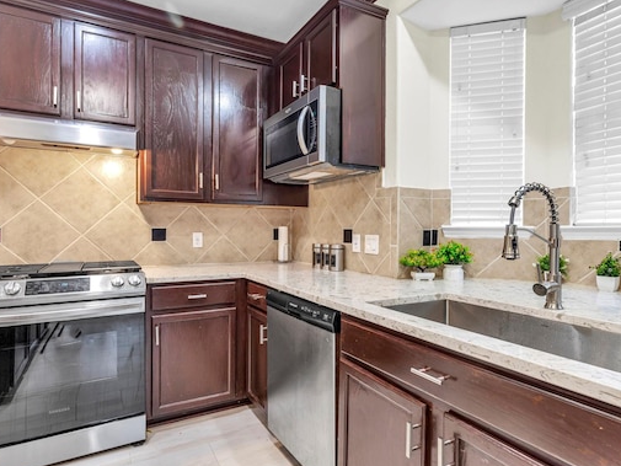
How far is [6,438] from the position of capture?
174 centimetres

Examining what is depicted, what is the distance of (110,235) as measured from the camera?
2.53m

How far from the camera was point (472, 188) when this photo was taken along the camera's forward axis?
216cm

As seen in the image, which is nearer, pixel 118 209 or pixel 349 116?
pixel 349 116

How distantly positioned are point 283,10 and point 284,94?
1.68ft

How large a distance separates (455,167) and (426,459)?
1581 millimetres

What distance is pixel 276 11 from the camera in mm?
2416

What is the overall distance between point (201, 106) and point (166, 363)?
5.53 ft

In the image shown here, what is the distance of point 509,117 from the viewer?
208 cm

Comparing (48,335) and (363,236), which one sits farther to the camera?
(363,236)

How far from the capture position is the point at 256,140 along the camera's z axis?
2.76 metres

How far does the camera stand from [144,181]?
7.80 ft

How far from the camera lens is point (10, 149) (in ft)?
7.37

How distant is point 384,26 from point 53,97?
1.96 metres

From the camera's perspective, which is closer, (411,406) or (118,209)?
(411,406)

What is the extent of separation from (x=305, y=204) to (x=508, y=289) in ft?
5.20

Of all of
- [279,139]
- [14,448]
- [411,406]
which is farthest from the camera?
[279,139]

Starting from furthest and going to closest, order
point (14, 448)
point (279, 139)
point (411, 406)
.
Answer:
point (279, 139) > point (14, 448) > point (411, 406)

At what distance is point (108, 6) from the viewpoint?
2.23 m

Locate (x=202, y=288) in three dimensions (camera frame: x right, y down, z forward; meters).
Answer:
(-0.67, 0.34, 2.26)

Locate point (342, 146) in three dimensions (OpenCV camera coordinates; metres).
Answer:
(0.17, -0.47, 2.05)

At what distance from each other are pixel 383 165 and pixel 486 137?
1.93 ft

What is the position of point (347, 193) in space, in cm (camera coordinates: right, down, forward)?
(24, -26, 249)
